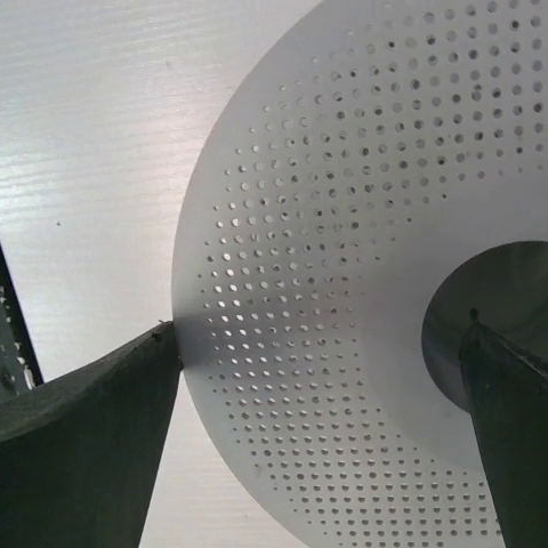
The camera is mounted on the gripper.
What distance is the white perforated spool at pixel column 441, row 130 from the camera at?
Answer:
Close to 11.5 centimetres.
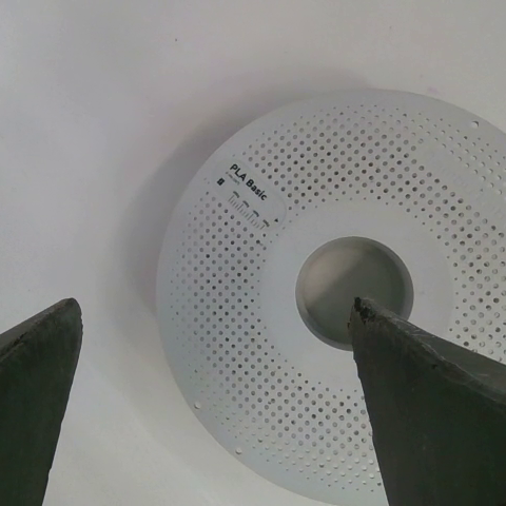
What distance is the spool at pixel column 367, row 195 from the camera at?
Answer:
Close to 21.5 centimetres.
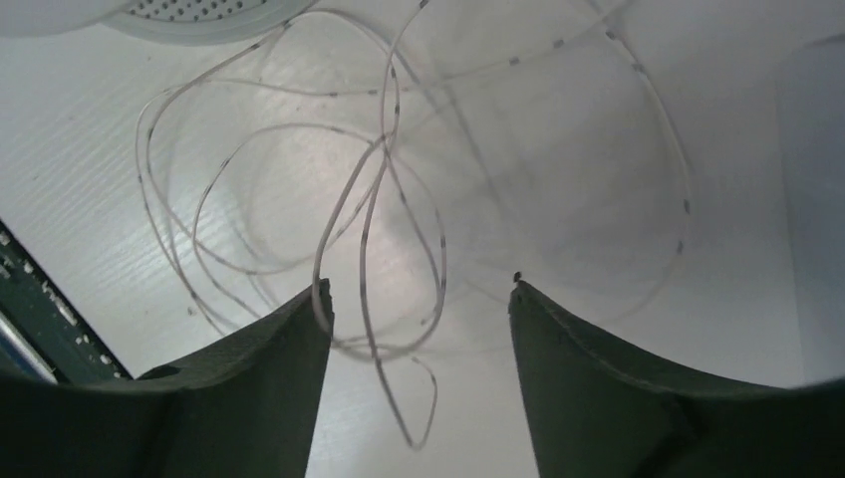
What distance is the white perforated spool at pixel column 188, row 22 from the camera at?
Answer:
Close to 15.8 centimetres.
